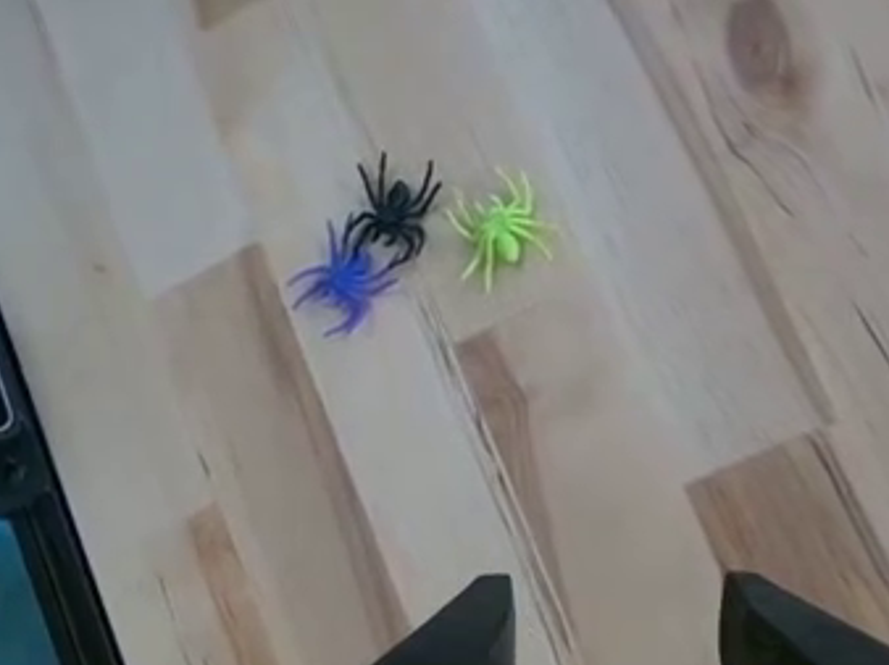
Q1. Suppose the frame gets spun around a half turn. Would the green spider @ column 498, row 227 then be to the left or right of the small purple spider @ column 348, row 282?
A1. Left

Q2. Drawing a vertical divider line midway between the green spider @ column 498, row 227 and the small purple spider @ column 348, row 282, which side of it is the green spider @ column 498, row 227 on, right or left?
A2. Right

